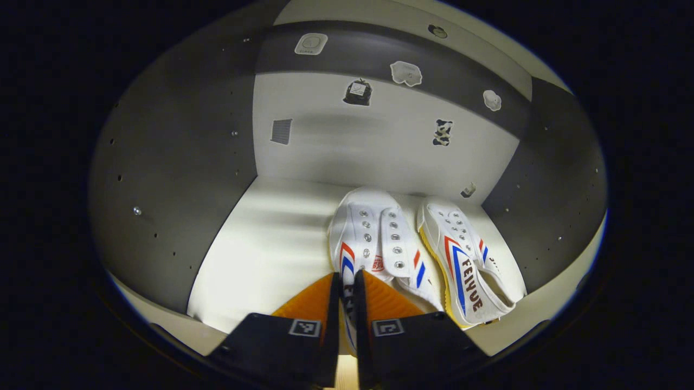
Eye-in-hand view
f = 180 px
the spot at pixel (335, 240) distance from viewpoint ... 6 in
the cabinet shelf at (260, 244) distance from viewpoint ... 7 in
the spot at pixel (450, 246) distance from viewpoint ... 7 in
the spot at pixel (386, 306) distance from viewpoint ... 3 in
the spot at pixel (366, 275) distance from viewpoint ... 5 in
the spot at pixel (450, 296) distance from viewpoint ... 5 in
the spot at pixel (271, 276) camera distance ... 6 in
